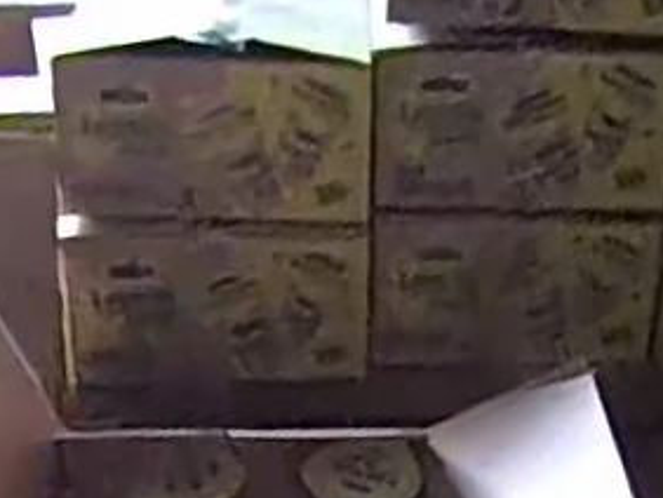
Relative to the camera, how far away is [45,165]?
110.1 centimetres

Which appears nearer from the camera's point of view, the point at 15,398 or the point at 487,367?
the point at 15,398

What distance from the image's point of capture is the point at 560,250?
1.146 metres

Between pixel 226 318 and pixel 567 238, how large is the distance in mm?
282

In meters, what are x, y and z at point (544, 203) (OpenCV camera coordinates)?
(0.171, -0.037, 1.134)

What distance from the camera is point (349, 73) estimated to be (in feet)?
3.518

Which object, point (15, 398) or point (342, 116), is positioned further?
point (342, 116)

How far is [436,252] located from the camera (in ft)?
3.761

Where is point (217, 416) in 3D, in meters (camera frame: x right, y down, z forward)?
(-0.092, 0.137, 1.162)

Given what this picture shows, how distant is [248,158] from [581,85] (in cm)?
26.4

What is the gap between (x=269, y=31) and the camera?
1.082m

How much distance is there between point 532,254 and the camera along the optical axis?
1.149 meters

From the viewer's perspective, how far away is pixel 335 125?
1.083m

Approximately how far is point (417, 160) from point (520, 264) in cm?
12.2

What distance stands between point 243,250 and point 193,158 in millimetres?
82

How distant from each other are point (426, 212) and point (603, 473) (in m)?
0.374

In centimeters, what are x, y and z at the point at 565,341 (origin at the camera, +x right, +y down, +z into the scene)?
(19.3, 7.7, 116.2)

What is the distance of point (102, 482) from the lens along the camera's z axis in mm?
898

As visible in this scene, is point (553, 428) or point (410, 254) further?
point (410, 254)

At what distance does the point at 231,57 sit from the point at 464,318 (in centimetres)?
28.6

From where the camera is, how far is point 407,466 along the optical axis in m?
0.887
